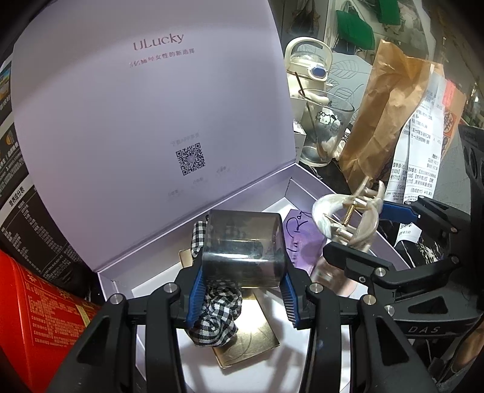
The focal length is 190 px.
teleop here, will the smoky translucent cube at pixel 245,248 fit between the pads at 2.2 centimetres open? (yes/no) no
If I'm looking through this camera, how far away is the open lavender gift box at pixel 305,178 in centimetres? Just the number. 18.9
